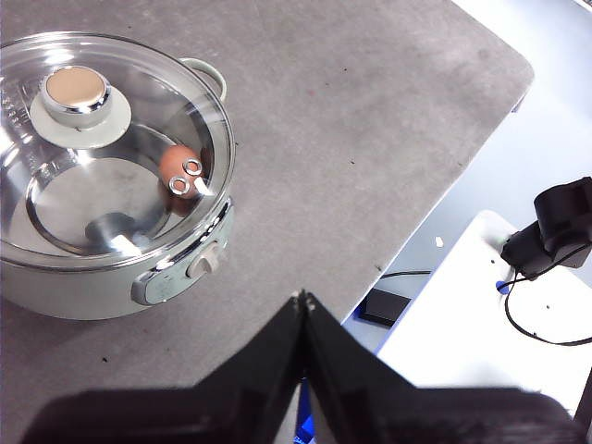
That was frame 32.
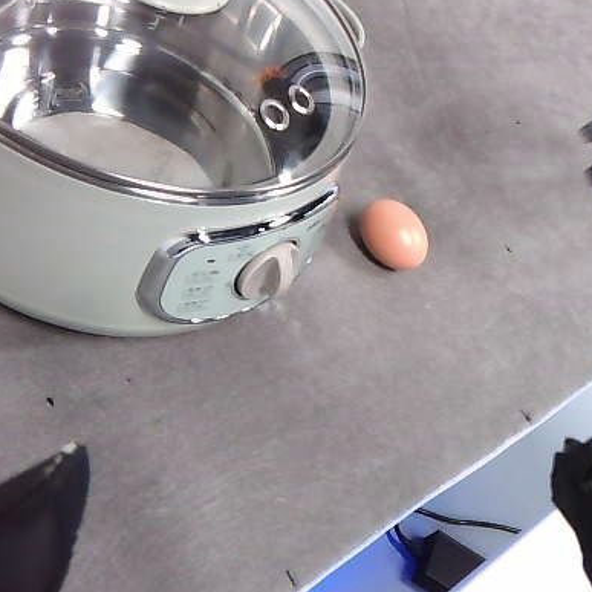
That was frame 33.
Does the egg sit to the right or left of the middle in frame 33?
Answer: Right.
